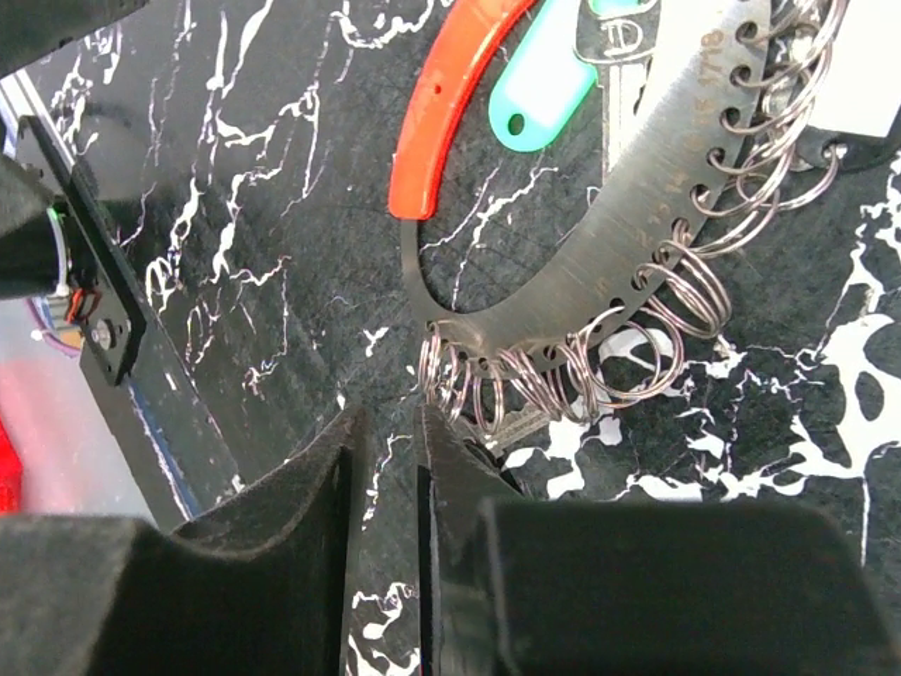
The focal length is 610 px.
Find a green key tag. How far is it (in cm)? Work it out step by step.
Pixel: (544, 83)
Opposite edges: (513, 56), (583, 98)
Apparent size = sqrt((583 - 513)**2 + (98 - 56)**2) = 82 px
Physical size ~ 2.2 cm
Distance from the camera = focal length * physical size / apparent size = 610 * 2.2 / 82 = 16.4 cm
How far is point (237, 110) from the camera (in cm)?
25.4
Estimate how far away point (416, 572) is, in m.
0.23
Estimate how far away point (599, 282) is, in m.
0.15
